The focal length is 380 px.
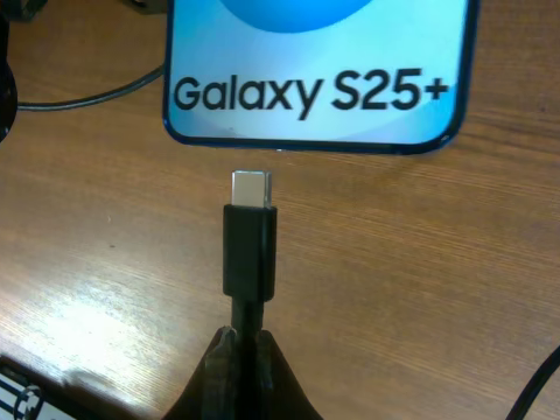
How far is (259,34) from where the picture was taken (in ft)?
0.303

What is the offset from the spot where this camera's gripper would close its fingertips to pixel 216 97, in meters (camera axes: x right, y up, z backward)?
(-0.009, 0.064, -0.003)

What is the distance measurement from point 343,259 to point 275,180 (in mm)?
92

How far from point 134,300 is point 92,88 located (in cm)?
24.9

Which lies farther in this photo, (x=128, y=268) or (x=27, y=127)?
(x=27, y=127)

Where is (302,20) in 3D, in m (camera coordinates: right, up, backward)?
(0.005, 0.044, -0.089)

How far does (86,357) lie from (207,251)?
0.180 metres

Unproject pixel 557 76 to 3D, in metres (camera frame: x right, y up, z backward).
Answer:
(0.203, 0.098, -0.293)

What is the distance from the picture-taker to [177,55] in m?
0.099

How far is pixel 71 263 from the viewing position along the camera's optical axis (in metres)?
0.403

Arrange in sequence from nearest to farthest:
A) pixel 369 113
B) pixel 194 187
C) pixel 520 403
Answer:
pixel 369 113
pixel 520 403
pixel 194 187

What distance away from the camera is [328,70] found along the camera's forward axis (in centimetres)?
8.8

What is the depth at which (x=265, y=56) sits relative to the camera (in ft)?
0.303

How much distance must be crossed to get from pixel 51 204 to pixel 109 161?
9.2 cm

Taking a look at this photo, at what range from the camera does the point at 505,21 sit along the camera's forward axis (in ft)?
1.008

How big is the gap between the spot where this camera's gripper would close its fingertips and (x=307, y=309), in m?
0.238

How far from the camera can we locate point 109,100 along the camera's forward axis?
0.414 meters

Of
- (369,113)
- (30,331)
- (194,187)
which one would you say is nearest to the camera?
(369,113)

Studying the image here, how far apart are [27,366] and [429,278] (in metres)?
0.434

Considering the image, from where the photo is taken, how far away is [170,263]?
0.368 metres

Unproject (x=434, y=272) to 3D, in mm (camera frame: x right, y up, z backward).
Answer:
(118, -48, -302)

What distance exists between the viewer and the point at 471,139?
30.4 cm

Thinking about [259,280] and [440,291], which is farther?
[440,291]

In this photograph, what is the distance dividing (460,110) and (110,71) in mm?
432

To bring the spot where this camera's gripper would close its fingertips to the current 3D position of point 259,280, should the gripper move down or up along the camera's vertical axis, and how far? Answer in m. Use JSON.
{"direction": "up", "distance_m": 0.018}

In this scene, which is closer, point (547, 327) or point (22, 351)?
point (547, 327)

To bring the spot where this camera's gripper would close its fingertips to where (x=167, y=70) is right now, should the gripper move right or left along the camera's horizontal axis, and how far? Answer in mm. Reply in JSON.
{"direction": "left", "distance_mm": 23}
